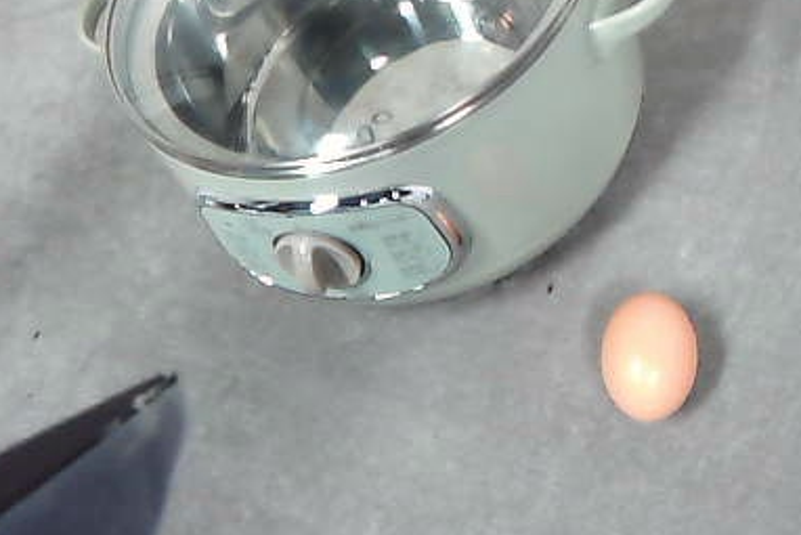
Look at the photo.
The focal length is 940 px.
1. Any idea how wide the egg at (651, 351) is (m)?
0.04 m
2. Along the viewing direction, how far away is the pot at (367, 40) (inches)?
22 in
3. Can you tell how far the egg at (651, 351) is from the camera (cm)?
41 cm
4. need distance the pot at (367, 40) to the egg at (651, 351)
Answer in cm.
26 cm
